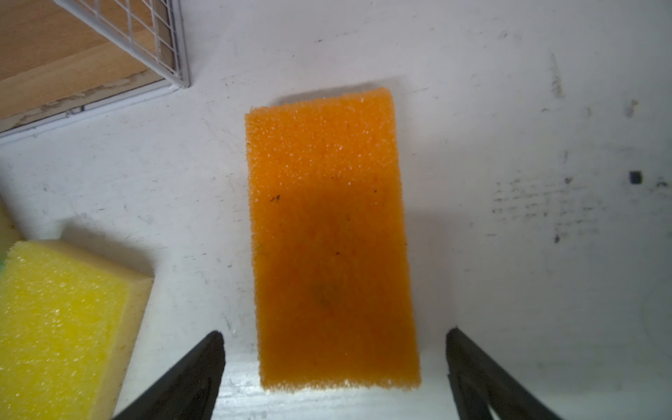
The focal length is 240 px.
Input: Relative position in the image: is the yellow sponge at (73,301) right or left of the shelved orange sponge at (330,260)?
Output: Left
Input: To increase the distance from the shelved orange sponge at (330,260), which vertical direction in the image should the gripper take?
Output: Down
